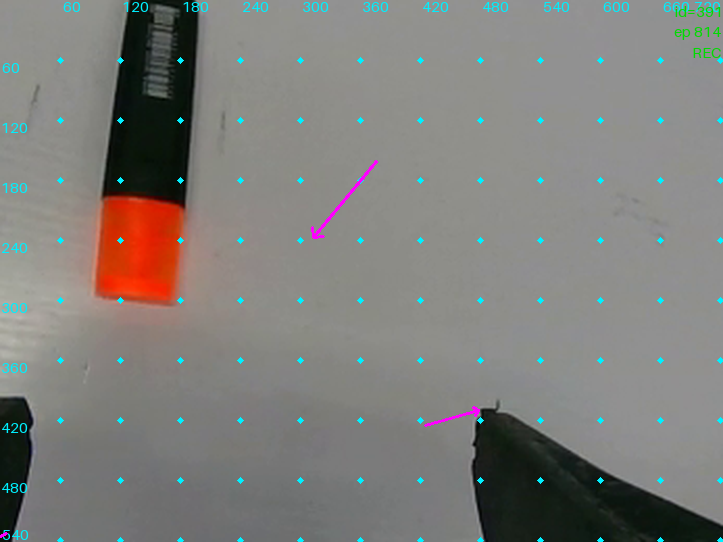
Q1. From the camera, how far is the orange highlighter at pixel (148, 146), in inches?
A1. 10.4

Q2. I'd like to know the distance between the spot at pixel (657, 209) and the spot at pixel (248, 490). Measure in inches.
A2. 7.9

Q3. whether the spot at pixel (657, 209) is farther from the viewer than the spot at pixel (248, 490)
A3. Yes

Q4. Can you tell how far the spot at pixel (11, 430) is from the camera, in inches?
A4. 5.3

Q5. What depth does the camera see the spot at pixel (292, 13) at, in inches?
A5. 12.0

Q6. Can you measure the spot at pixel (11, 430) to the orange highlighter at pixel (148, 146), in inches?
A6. 5.8

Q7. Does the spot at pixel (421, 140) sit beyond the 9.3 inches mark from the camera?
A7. Yes

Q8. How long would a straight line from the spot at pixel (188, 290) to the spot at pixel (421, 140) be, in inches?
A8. 4.2

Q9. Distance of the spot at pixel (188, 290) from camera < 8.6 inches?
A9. No

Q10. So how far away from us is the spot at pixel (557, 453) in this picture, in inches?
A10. 4.6

